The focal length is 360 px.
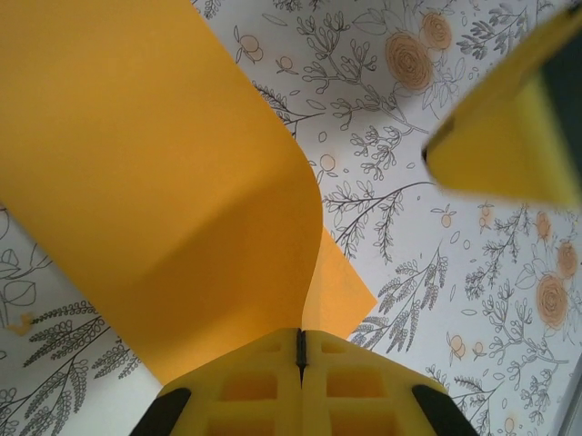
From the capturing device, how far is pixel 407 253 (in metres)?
0.201

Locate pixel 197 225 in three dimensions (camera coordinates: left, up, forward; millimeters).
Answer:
(40, -3, 149)

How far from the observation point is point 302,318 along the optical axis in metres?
0.168

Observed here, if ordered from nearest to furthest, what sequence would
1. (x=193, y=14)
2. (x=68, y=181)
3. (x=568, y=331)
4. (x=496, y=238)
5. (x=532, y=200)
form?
1. (x=532, y=200)
2. (x=68, y=181)
3. (x=193, y=14)
4. (x=496, y=238)
5. (x=568, y=331)

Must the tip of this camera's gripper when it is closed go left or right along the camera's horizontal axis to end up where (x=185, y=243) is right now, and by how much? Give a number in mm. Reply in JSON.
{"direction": "left", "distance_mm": 46}

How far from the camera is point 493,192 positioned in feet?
0.336

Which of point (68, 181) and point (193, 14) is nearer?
point (68, 181)

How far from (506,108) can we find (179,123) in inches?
4.73

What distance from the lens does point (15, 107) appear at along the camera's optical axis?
0.409 feet

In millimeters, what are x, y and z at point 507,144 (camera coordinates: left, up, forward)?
(-56, 19, 93)

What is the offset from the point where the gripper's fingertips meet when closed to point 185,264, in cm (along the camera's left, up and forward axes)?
(4.6, 1.5, 5.1)

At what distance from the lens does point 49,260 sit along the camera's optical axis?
0.124 m

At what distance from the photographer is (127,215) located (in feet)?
0.448

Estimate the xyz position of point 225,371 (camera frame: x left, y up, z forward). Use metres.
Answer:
(0.014, -0.030, 0.070)

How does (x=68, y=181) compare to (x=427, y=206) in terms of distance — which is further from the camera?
(x=427, y=206)

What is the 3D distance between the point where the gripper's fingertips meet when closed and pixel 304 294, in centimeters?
7.6

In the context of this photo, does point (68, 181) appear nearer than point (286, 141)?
Yes

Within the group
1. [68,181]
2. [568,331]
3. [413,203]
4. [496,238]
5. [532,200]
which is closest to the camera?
[532,200]

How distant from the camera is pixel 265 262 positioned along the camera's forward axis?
0.532ft

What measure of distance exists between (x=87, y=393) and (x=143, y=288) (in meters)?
0.040

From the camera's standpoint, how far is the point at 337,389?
0.234ft

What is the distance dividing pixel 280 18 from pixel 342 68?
4.2 centimetres

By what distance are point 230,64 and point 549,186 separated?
0.449 feet

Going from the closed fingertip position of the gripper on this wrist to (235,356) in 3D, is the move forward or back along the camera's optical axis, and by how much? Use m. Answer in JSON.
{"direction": "back", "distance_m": 0.018}

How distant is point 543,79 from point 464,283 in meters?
0.163

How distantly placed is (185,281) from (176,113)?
0.071 meters

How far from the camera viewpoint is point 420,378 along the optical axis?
0.217 feet
